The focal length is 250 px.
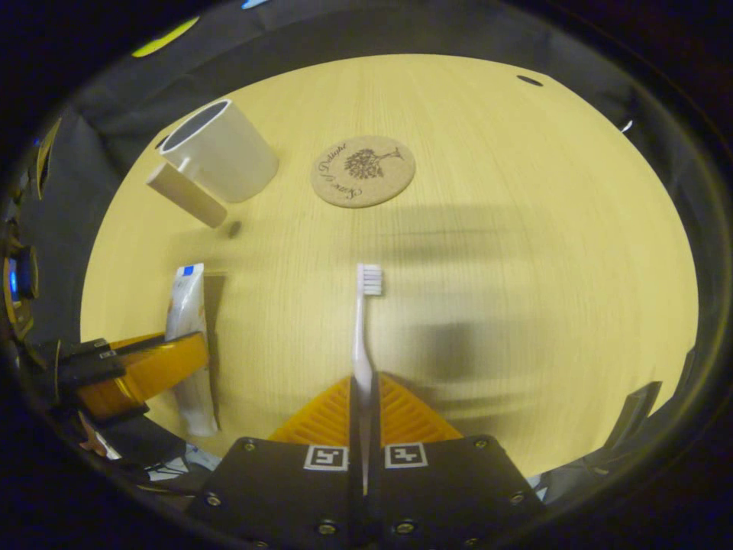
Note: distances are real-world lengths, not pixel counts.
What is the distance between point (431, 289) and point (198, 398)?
17.9 cm

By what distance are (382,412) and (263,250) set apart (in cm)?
14.0

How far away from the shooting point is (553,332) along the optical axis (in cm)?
11.5

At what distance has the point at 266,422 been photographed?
0.128 meters

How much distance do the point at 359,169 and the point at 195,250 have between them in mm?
163

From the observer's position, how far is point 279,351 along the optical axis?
142mm

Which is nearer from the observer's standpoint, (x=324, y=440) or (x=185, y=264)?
(x=324, y=440)

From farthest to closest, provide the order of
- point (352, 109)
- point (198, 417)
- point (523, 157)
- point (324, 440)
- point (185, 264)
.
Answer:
point (352, 109) > point (185, 264) > point (523, 157) > point (198, 417) > point (324, 440)

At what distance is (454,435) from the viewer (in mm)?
76

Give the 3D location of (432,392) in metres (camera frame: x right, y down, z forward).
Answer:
(0.037, 0.074, 0.120)

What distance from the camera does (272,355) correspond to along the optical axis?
14.1 cm

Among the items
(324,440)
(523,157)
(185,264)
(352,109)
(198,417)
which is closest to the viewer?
(324,440)

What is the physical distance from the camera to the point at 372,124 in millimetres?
192

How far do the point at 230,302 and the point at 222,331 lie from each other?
25mm

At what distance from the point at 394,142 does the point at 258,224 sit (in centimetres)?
13.3

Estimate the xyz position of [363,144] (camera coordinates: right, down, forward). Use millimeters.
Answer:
(-2, -123, 178)

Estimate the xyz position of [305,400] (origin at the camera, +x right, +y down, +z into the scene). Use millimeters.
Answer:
(-37, 88, 130)

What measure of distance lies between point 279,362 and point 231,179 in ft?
0.511

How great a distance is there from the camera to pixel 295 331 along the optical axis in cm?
14.4

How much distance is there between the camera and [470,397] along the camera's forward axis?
0.115 meters

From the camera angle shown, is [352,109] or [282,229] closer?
[282,229]

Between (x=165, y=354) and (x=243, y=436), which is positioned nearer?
(x=165, y=354)

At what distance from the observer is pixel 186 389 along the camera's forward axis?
4.52 inches
